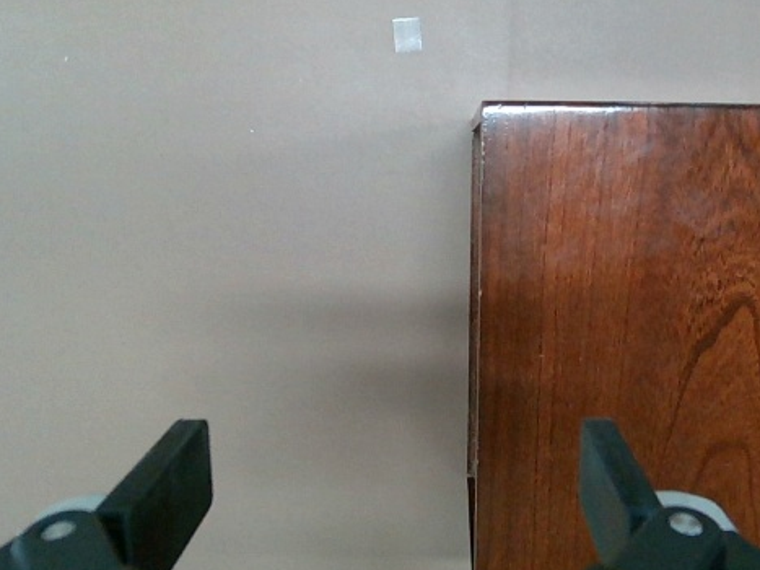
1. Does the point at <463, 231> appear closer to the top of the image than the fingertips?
Yes.
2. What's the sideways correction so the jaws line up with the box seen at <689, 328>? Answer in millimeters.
Right by 160mm.
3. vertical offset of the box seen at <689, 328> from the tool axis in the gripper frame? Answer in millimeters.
Down by 28mm.
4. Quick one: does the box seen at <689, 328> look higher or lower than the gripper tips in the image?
Higher.
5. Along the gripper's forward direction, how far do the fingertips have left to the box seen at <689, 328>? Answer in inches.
8.1in.
